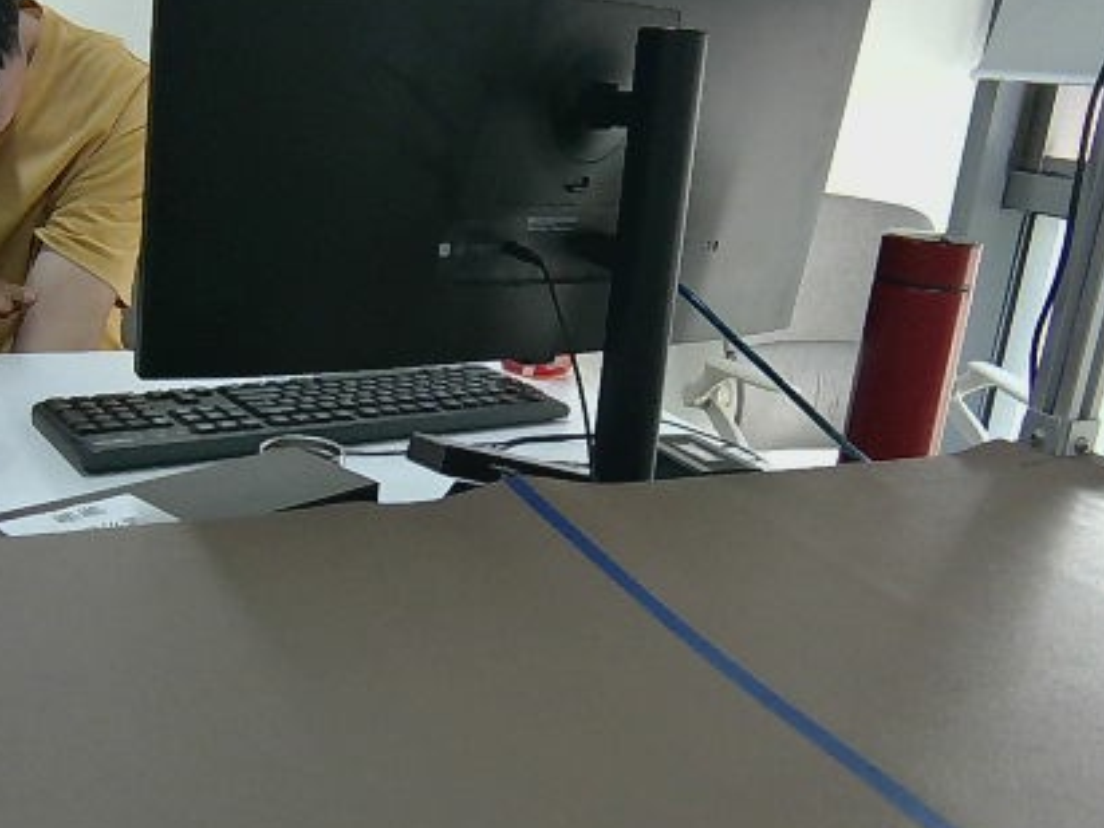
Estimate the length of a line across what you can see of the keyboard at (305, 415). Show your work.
True size: about 42.6 cm
Edges: (45, 438), (547, 394)
Size in the image = sqrt((547 - 45)^2 + (438 - 394)^2) = 504 px
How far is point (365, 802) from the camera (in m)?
0.375
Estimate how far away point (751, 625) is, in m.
0.521
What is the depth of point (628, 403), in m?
0.722
